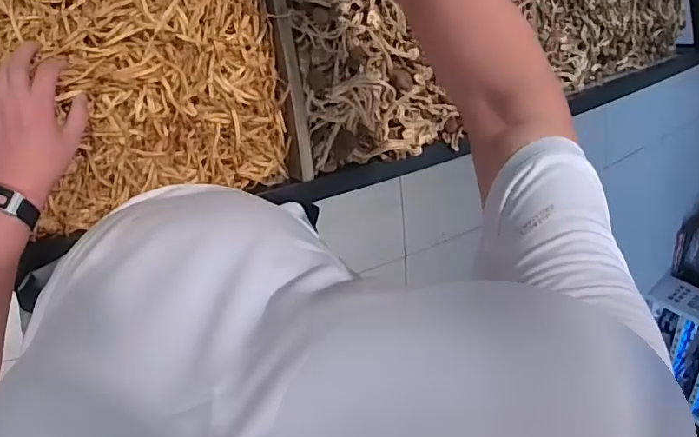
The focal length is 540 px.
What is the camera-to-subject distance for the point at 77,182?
527mm

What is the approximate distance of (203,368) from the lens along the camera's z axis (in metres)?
0.272

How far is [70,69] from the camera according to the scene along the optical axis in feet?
1.516

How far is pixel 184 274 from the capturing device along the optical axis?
1.114 ft

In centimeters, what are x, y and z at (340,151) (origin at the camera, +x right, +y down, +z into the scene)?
(-1.2, -8.4, 68.0)

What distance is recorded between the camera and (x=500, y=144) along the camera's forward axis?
1.197ft

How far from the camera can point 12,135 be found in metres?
0.423

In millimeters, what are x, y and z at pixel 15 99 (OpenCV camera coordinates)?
(-309, -109, 418)

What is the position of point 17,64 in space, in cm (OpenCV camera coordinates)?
(-30.8, -14.4, 41.6)

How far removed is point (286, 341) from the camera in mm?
283

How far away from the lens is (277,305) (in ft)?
1.065

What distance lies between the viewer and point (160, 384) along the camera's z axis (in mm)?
260
